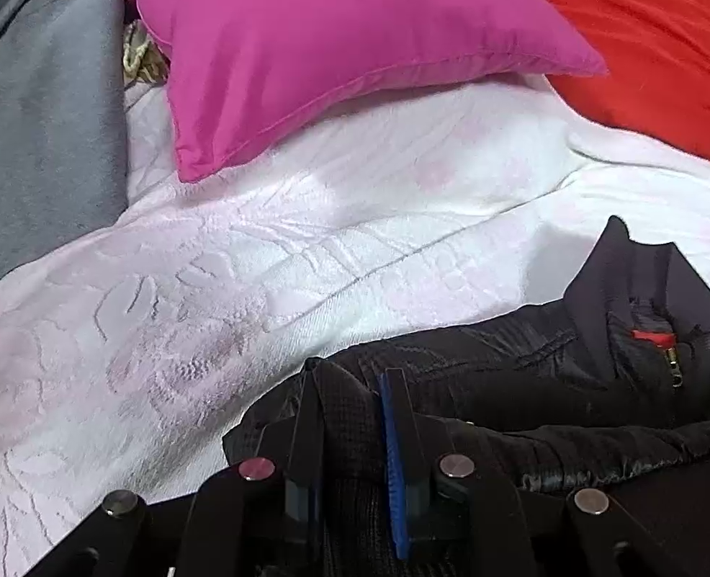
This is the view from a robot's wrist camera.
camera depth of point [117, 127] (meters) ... 0.304
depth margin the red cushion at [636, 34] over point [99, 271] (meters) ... 0.195
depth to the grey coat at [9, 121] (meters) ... 0.257
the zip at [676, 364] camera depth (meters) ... 0.230
